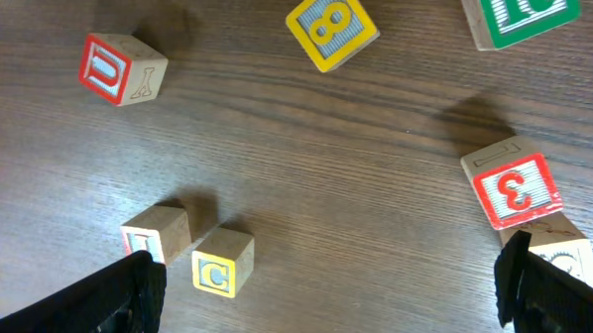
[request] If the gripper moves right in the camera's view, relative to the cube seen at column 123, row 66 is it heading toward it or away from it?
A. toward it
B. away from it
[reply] B
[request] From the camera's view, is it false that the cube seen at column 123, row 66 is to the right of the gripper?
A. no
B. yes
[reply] B
